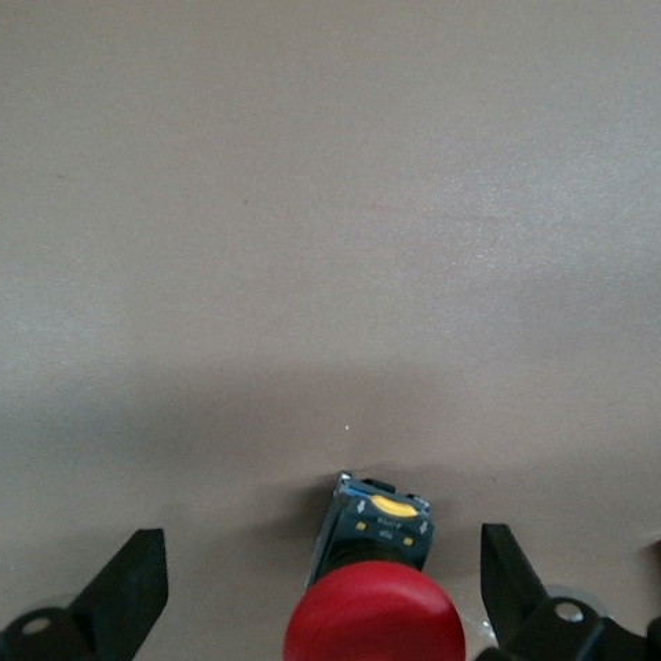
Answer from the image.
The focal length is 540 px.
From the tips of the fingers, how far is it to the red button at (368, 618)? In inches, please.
1.9
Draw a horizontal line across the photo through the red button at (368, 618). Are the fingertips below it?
no
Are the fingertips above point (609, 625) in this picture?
yes
